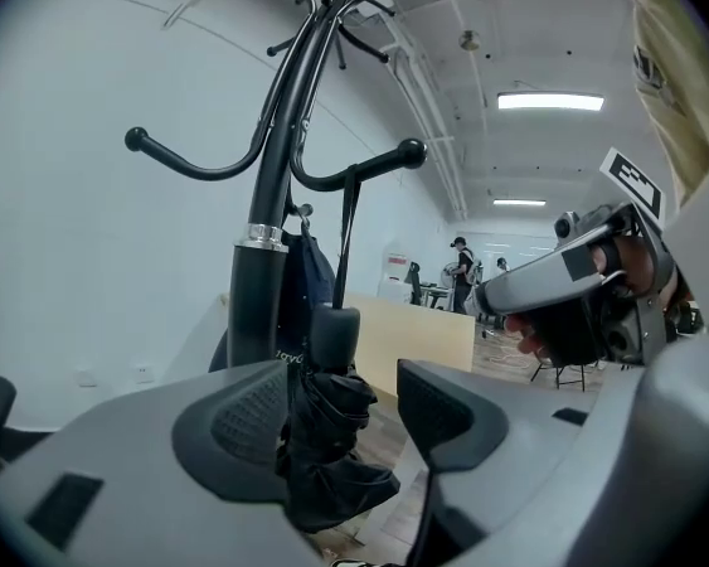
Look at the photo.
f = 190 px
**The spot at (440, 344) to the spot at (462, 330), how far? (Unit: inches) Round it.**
9 in

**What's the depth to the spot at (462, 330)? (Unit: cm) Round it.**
76 cm

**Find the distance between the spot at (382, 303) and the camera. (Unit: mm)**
1300 mm

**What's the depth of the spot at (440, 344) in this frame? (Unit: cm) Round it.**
61 cm

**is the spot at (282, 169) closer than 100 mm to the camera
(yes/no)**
no

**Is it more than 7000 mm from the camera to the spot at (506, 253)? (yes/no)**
no

